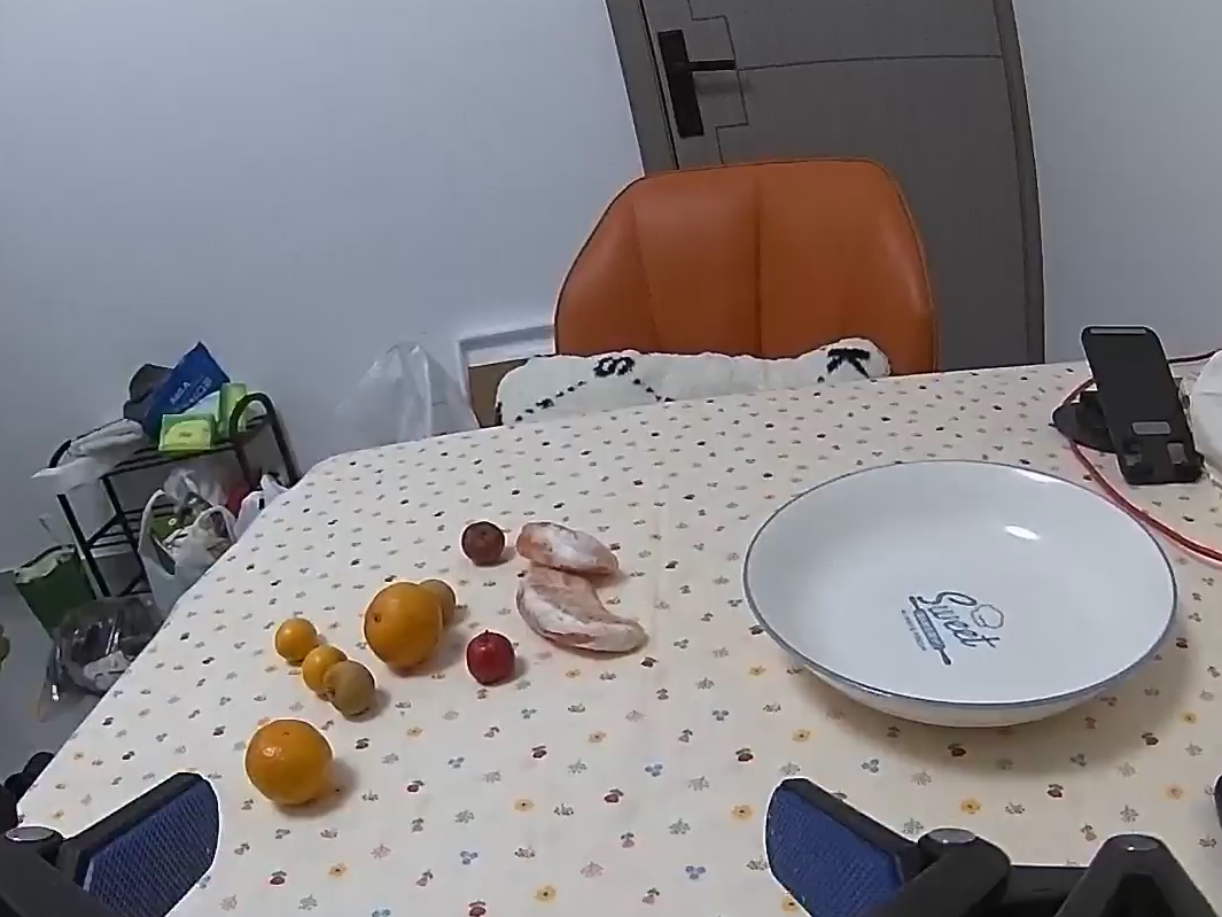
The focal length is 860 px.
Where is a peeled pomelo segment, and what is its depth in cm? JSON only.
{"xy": [555, 604], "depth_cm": 43.2}
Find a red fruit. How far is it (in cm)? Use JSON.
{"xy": [492, 655], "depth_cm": 41.7}
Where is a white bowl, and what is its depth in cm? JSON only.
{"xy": [951, 593], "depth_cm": 37.9}
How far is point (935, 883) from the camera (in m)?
0.077
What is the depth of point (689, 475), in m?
0.568
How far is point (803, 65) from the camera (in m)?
1.476
